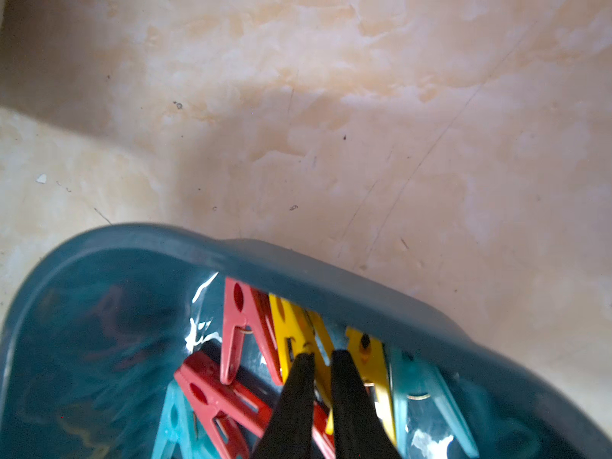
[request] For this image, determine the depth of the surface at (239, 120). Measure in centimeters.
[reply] 12.8 centimeters
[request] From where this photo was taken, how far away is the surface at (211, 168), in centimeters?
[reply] 13.3 centimeters
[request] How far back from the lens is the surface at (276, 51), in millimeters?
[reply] 121 millimeters
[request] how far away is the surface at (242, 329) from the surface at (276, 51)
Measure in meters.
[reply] 0.123 meters
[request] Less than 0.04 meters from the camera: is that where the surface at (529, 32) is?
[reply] No
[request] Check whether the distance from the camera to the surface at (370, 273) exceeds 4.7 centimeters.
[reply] Yes
